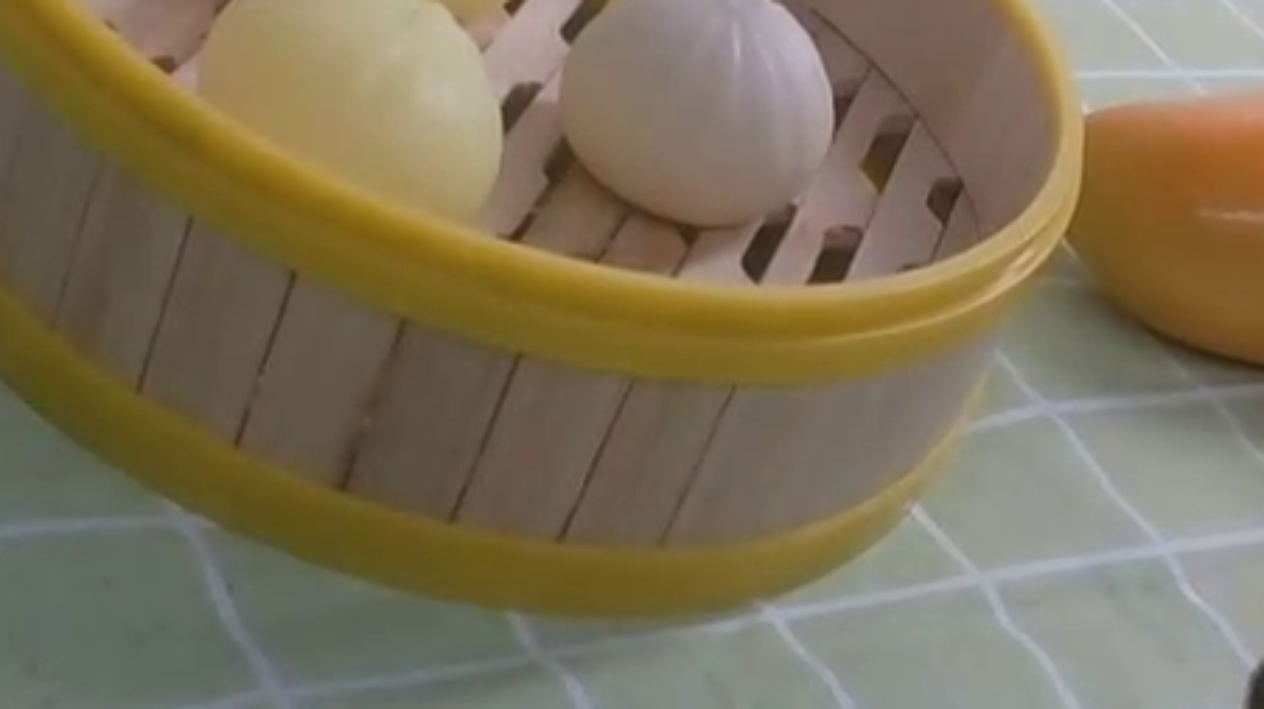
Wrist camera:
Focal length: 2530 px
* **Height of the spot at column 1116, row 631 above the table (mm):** 0
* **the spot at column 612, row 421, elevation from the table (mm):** 41
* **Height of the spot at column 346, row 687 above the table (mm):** 0
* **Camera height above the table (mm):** 276
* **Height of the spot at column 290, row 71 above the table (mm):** 55
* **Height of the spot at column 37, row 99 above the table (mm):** 48
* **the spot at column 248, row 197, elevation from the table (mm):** 58
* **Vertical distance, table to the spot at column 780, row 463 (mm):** 34
